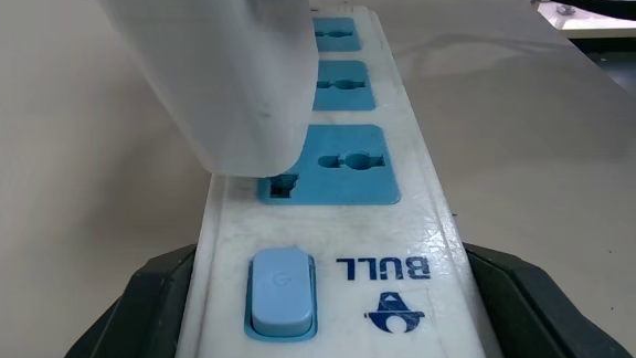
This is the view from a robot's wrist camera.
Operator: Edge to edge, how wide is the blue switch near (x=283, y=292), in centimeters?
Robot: 1.2 cm
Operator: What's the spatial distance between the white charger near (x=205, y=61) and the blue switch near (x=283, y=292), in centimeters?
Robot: 4.0 cm
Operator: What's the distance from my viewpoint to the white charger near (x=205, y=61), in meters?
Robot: 0.062 m
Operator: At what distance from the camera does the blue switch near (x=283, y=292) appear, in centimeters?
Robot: 7.8 cm
